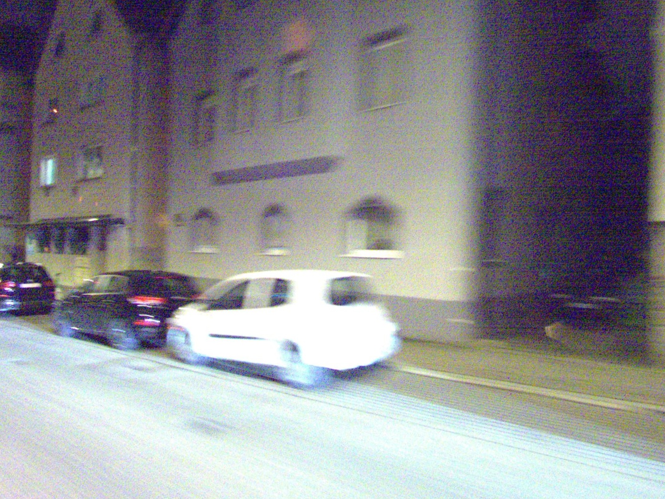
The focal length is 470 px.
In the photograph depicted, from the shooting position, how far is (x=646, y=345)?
883 cm

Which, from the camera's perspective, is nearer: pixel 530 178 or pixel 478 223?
pixel 478 223

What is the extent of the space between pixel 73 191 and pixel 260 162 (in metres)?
11.9

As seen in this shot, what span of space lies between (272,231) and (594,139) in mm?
13119

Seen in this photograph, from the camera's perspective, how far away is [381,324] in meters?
6.59

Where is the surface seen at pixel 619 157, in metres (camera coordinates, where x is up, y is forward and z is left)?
(4.07, 22.39, -13.08)

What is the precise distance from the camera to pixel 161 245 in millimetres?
17863

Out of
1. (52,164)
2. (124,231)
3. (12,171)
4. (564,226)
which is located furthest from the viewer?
(12,171)

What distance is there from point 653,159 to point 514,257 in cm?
1516

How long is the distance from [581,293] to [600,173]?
7.97 metres

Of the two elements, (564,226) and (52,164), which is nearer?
(564,226)

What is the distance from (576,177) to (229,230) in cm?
1125

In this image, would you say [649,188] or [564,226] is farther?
[649,188]

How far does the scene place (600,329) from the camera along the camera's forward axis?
1083 centimetres

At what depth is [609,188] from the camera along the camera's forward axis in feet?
73.8

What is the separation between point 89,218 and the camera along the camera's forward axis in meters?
18.2

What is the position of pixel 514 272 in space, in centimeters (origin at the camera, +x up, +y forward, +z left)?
(-52, 1112, -418)

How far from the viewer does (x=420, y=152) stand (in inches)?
363

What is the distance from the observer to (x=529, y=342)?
8.90m

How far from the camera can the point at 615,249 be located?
17.2 meters

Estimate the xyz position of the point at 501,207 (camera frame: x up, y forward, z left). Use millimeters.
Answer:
(886, 10464, -3650)

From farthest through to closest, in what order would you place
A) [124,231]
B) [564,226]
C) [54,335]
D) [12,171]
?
[12,171]
[124,231]
[564,226]
[54,335]

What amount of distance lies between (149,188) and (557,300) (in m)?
14.1
